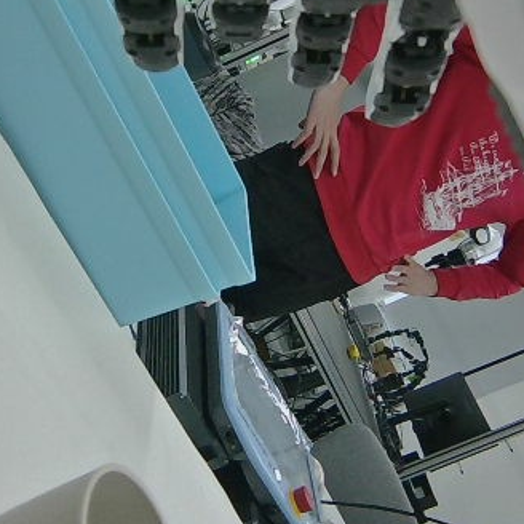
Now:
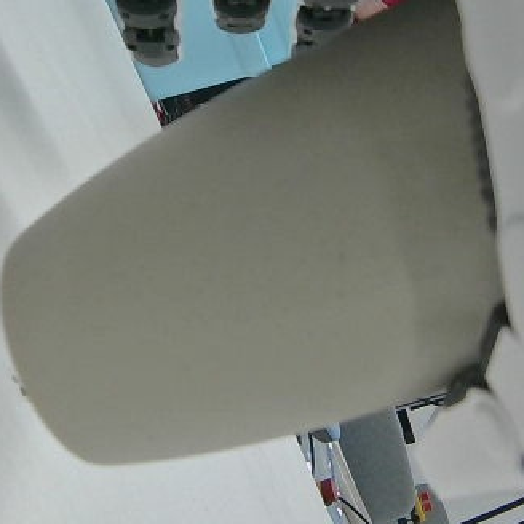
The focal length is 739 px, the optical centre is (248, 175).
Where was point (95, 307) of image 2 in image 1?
out of view
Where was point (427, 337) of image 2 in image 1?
out of view
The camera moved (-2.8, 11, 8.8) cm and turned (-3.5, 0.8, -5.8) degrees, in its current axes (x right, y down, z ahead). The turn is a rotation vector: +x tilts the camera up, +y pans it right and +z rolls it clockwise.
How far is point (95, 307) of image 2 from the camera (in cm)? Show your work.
Same point in image 1: out of view, so can't triangulate
Depth ≈ 11.9 cm
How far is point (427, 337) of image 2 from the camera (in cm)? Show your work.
Same point in image 1: out of view, so can't triangulate
Depth ≈ 10.1 cm
